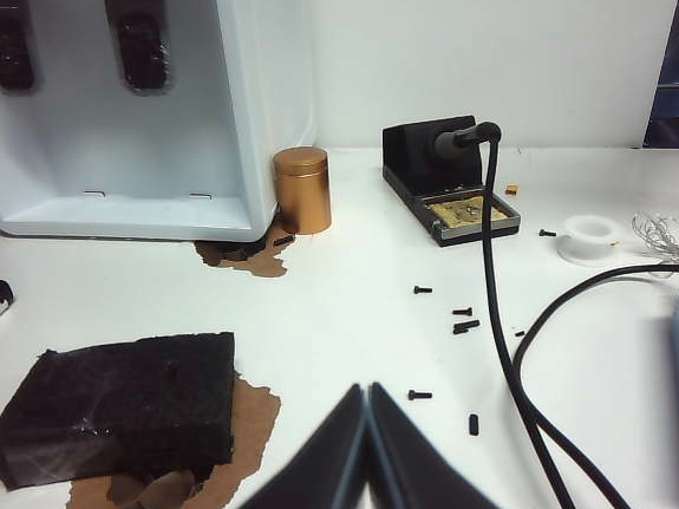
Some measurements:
Which one is closer up, pixel 565,366 or pixel 194,247?
Answer: pixel 565,366
Which has the larger distance to the camera, pixel 151,98 or pixel 302,328?
Answer: pixel 151,98
Could you check if pixel 234,253 is closer to the camera than 20 cm? Answer yes or no.
Answer: No.
How far is pixel 123,274 from me, looking through this camera? Measure in centimetres.
Answer: 42.8
